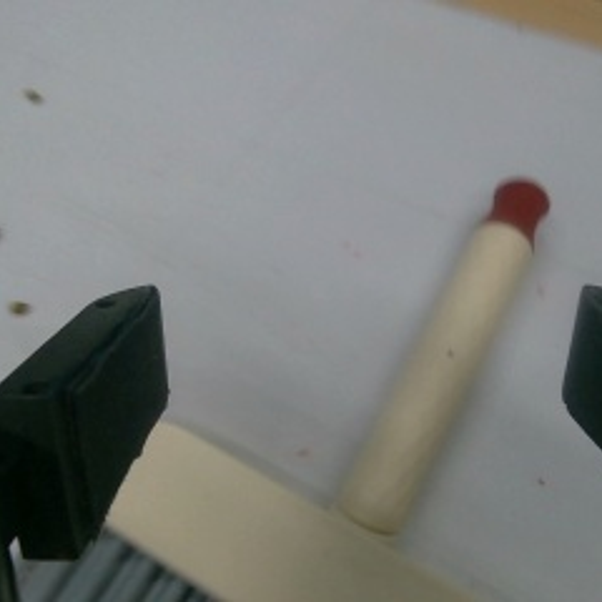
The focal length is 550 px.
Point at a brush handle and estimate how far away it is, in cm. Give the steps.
Location: (445, 364)
Edges: (419, 339), (480, 369)
Span in the image = sqrt((480 - 419)^2 + (369 - 339)^2) = 68 px
Real span ≈ 2.4 cm
Distance = focal length * real span / span in the image = 550 * 2.4 / 68 = 19.4 cm
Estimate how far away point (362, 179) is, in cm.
25.0
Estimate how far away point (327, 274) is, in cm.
21.9
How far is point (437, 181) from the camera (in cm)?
25.3
